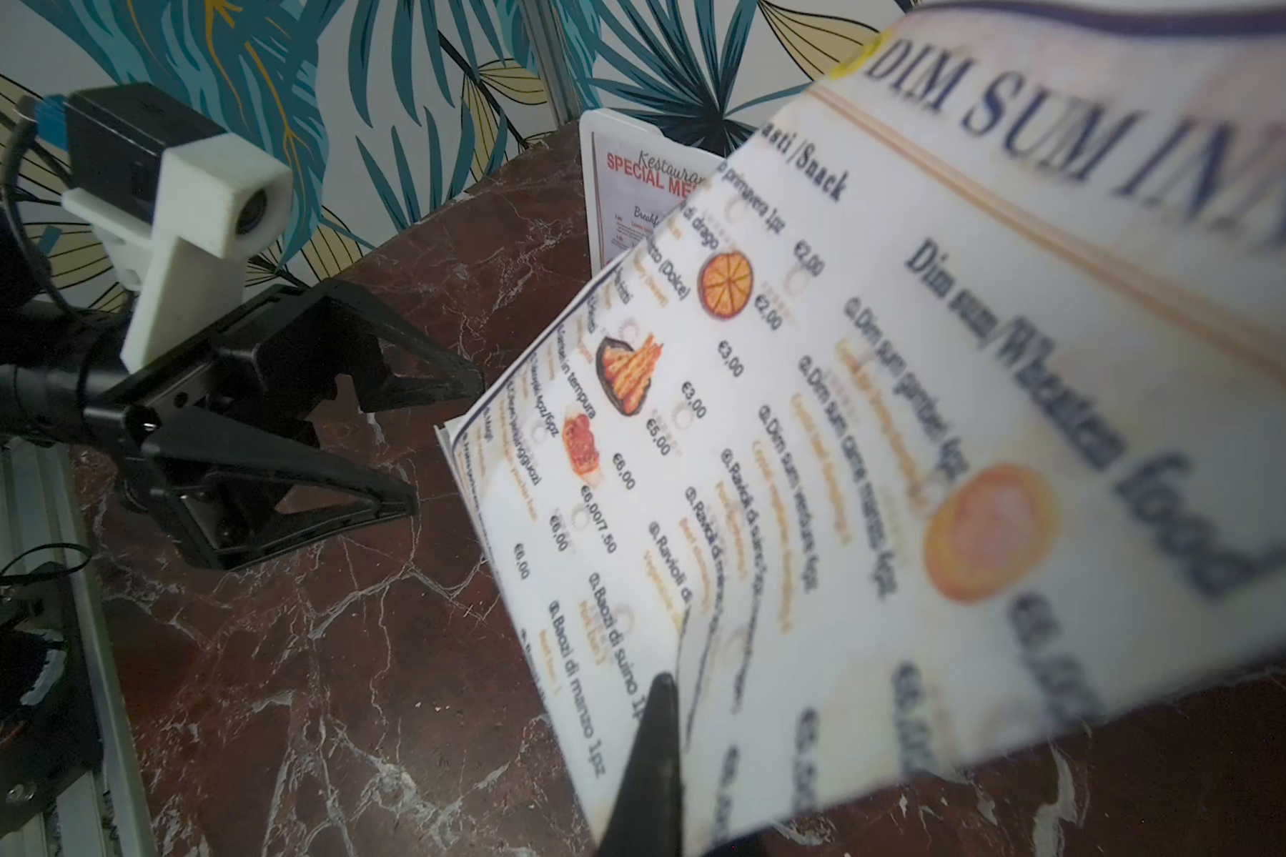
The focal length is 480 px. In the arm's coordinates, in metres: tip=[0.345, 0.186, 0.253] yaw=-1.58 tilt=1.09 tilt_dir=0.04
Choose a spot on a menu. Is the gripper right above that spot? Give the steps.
Menu: pixel (926, 457)
Spot straight below the gripper: (711, 764)
Offset right in the image: about 0.041 m
Offset up in the image: about 0.023 m
Image right, in the arm's axes = (cos(yaw), sin(yaw)) = (cos(-1.58), sin(-1.58)) = (-0.009, -1.000)
Image up, in the arm's axes = (-sin(yaw), cos(yaw)) = (1.000, -0.009)
Move = offset right * image right + offset up * image up = 0.041 * (-0.009, -1.000) + 0.023 * (1.000, -0.009) = (0.023, -0.041) m
New position = tip + move = (0.345, 0.186) + (0.023, -0.041) = (0.368, 0.145) m
Distance to move = sqrt(0.023^2 + (-0.041)^2) = 0.047 m
Lined up (within 0.02 m)? 0.047 >= 0.02, so no
